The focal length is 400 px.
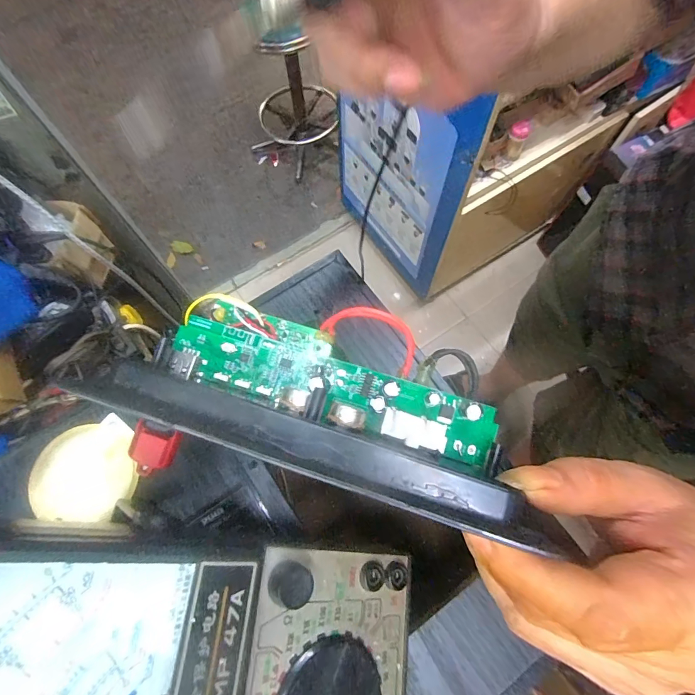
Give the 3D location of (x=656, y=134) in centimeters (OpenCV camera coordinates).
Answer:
(88.7, -60.9, 114.9)

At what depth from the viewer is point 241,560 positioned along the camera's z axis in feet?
0.443

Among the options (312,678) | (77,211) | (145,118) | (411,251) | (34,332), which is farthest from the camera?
(145,118)

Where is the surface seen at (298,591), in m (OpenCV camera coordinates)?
(-0.018, 0.087, 0.143)

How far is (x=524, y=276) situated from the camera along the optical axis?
138.1 centimetres

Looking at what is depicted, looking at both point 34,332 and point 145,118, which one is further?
point 145,118

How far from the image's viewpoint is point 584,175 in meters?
1.207

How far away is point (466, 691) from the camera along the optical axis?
19.1cm

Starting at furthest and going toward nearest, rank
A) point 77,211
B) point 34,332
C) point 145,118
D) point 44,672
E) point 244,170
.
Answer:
1. point 145,118
2. point 244,170
3. point 77,211
4. point 34,332
5. point 44,672

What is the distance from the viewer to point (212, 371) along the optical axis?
0.620 feet

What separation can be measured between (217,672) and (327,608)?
0.047 m

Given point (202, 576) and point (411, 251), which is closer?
point (202, 576)

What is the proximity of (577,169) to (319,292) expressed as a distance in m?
1.261

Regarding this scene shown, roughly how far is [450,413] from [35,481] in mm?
226

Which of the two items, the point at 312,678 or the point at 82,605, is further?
the point at 312,678

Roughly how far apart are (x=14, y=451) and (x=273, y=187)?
5.794ft

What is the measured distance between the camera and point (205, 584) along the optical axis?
12.7 centimetres

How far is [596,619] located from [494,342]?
130.5cm

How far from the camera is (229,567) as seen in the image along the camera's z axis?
13.2 cm

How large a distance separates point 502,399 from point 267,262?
0.975m

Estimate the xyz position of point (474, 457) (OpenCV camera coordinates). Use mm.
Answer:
(56, 48, 175)

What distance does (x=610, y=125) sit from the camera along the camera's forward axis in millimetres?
1086

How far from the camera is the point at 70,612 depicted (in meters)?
0.114
